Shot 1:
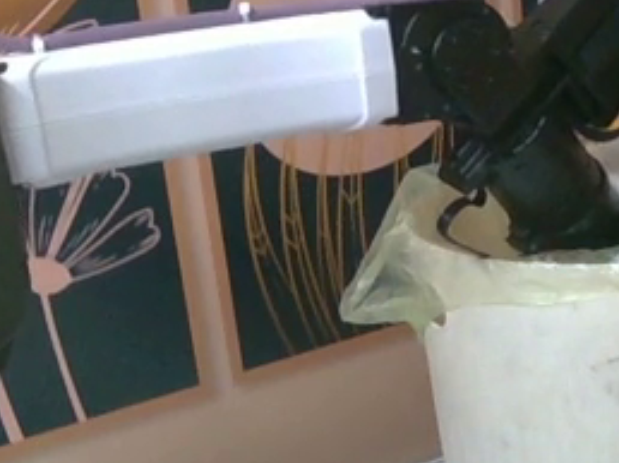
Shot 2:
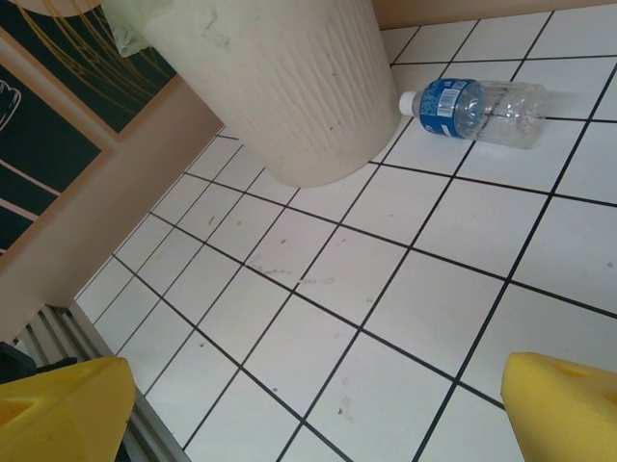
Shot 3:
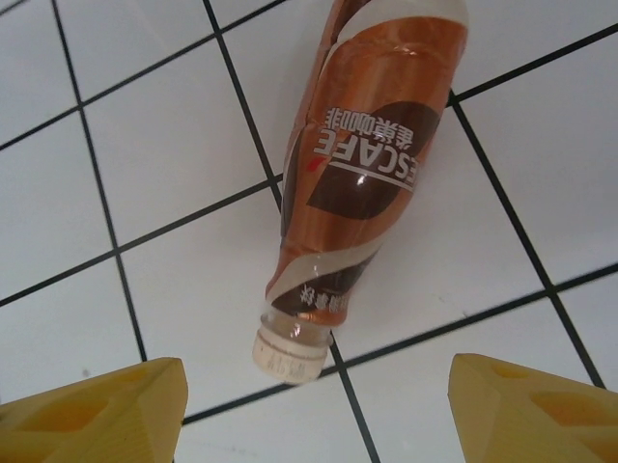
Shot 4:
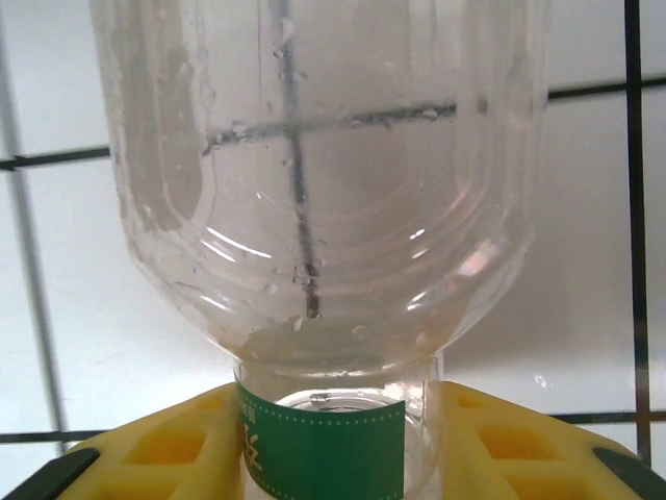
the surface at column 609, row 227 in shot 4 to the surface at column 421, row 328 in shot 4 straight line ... 6.4 centimetres.
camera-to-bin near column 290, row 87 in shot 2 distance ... 39.5 centimetres.
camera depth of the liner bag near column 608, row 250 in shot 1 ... 49.5 centimetres.
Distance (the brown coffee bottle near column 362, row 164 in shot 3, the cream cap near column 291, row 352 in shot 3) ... 8.0 centimetres.
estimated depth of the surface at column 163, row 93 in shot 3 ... 22.6 centimetres.
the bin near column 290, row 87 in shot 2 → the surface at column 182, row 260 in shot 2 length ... 31.4 centimetres.
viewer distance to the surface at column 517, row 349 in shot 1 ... 52.2 centimetres.
